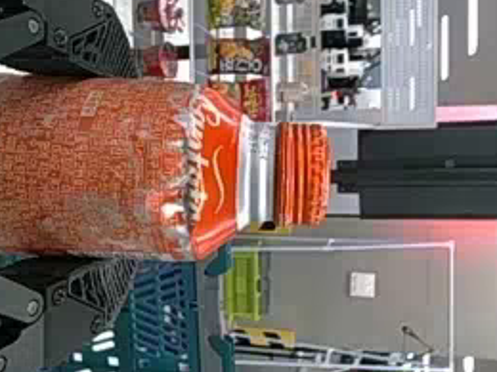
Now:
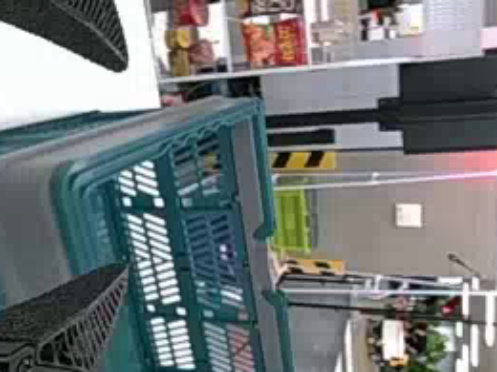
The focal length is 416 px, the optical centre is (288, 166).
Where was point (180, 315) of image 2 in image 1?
[111, 366]
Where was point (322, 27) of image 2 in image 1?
[287, 87]
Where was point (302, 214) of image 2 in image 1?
[255, 278]
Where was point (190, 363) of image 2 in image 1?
out of view
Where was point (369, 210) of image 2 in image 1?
[323, 278]
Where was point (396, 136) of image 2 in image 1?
[354, 198]
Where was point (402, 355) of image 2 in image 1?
out of view
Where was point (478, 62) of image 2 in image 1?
[432, 132]
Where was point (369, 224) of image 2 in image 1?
[323, 292]
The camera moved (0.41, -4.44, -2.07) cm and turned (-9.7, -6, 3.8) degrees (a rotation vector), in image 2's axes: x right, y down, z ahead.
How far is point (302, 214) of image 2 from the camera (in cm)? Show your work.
In image 1: (255, 278)
Lens distortion: small
Corrected for the turn = (255, 278) rotated by (9.7, 6, -3.8) degrees = (304, 205)
Disparity in y = 205 - 214 = -9 px, too small to triangulate
Estimated depth ≈ 204.0 cm
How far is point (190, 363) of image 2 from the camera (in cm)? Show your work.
In image 1: out of view, so can't triangulate
Estimated depth ≈ 63.6 cm
